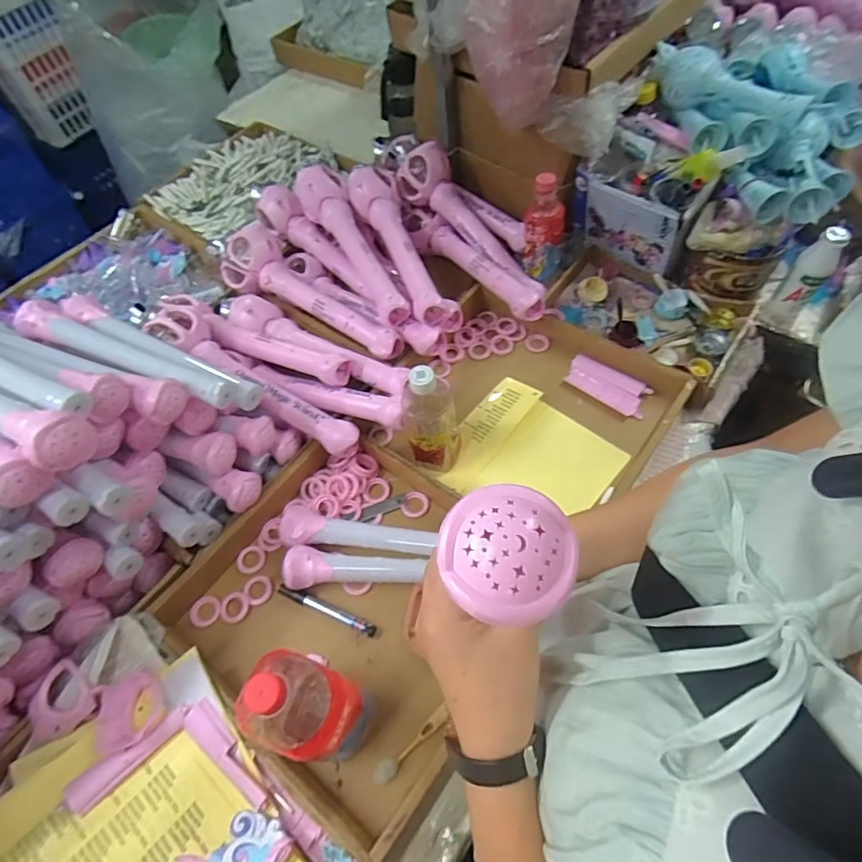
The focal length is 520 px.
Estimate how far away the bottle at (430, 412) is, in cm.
67.7
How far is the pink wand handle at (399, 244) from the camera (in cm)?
82.1
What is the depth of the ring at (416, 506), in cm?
71.1
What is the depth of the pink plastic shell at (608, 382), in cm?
78.9
